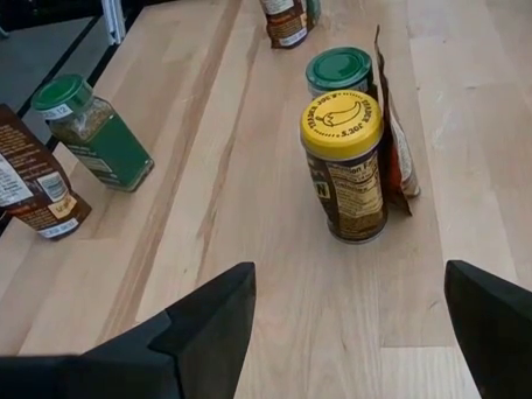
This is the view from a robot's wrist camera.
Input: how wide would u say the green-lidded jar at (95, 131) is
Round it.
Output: 5 cm
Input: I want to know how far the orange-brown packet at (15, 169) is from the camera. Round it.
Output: 31 cm
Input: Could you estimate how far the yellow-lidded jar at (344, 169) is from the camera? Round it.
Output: 22 cm
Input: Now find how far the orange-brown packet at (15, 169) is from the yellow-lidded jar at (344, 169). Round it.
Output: 28 cm
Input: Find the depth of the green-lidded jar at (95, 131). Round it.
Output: 32 cm
